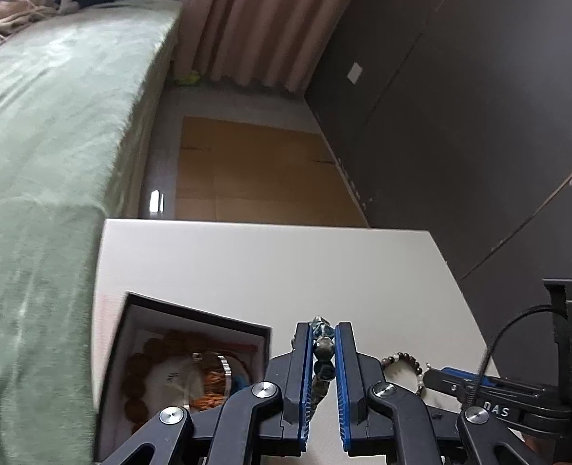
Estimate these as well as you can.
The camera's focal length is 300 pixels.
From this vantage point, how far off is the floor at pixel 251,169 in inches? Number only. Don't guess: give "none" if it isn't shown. 43.6
